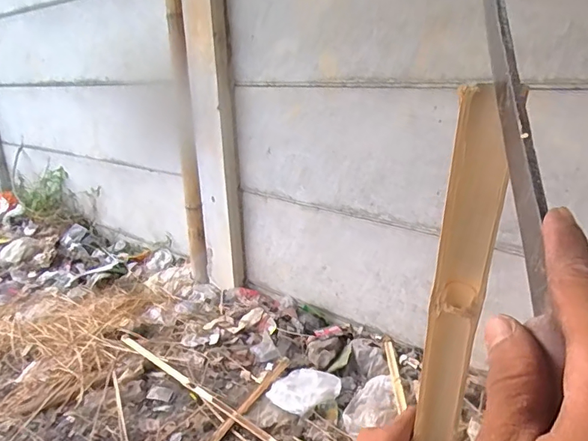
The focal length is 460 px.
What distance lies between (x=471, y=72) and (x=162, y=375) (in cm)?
120.1

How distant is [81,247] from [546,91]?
2056mm

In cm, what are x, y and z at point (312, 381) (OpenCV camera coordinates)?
(5.3, 46.4, 132.5)

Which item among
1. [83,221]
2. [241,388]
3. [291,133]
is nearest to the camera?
[241,388]

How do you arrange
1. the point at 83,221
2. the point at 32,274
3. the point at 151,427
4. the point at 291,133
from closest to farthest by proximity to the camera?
the point at 151,427 → the point at 291,133 → the point at 32,274 → the point at 83,221

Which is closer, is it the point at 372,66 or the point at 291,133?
the point at 372,66

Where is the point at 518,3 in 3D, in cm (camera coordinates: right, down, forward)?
(47.4, -45.9, 97.2)

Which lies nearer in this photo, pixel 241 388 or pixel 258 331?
pixel 241 388

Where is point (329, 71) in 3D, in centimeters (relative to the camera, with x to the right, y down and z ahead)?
(10.5, -44.0, 135.8)

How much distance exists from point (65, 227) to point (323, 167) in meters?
1.665

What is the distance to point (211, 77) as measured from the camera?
1.624 m

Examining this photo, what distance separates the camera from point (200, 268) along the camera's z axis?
194.3 centimetres

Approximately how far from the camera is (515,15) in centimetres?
97.9

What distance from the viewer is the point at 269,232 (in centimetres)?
173.4

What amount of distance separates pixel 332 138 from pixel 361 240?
332 mm

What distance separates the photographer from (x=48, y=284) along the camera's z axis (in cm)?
202.2

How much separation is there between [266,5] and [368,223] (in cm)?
74.8

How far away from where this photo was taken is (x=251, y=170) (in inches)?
67.43

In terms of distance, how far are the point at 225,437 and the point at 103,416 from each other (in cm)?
34.7

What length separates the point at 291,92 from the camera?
4.835 feet

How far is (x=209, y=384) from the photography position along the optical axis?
1365 mm

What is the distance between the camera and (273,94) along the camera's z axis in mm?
1537

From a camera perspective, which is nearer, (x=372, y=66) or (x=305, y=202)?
(x=372, y=66)
